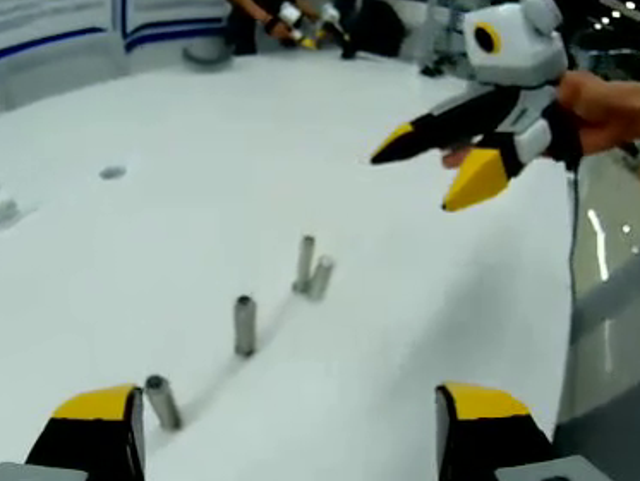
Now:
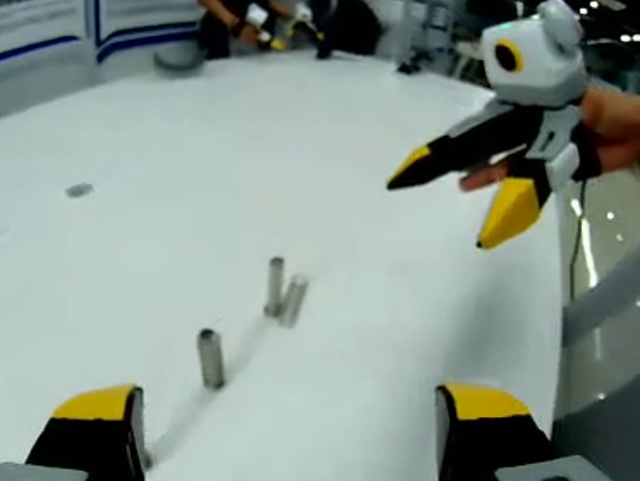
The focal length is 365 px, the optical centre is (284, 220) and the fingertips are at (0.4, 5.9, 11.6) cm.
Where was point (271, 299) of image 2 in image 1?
[300, 276]
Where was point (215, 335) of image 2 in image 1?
[251, 303]
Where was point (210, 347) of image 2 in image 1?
[245, 315]
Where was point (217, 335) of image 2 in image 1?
[253, 303]
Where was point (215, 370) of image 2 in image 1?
[247, 338]
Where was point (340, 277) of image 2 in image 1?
[364, 260]
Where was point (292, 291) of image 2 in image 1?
[319, 271]
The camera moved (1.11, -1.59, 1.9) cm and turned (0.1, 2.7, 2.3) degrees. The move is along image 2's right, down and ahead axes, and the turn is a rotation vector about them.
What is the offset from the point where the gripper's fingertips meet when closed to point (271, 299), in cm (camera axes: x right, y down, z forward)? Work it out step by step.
Same point in image 1: (300, 276)
Lens distortion: small
With the camera's turn undone = (300, 276) rotated by (-0.1, -2.7, -2.3) degrees = (285, 276)
Disparity in y = 276 - 299 = -23 px
Pixels from centre = 276 - 220 = 56 px
Depth = (focal length * move down - pixels from centre * move ahead) / disparity = (365 * (-1.59) - 56 * 1.9) / (-23) = (-580.35 - 106.4) / (-23) = -686.75 / (-23) = 29.9 cm
Right of the camera: about -1.0 cm
Down from the camera: about 6.6 cm
From the fingertips = (right, down, depth) - fingertips = (-1.0, 6.6, 29.9) - (0.4, 5.9, 11.6) = (-1.4, 0.7, 18.3) cm
Between the fingers? no
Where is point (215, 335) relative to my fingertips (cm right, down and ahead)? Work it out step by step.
Same point in image 1: (251, 303)
Lens distortion: too large to triangulate
Depth by eye: about 21.3 cm
Right of the camera: about -4.2 cm
Down from the camera: about 7.1 cm
From the fingertips = (right, down, depth) - fingertips = (-4.2, 7.1, 21.3) - (0.4, 5.9, 11.6) = (-4.6, 1.2, 9.7) cm
Between the fingers? no
